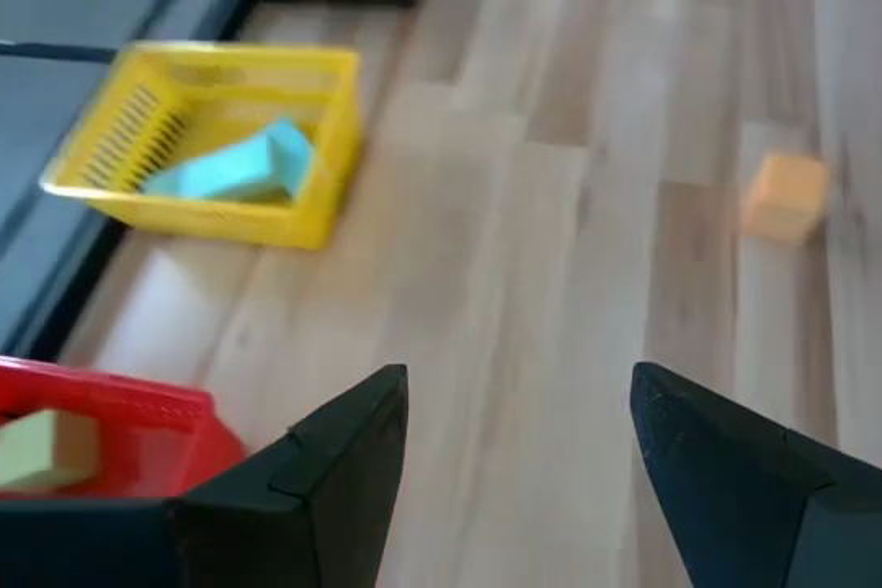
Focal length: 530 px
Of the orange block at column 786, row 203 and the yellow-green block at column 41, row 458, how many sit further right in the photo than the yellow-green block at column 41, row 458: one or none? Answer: one
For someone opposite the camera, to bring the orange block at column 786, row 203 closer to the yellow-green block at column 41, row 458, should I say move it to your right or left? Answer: right
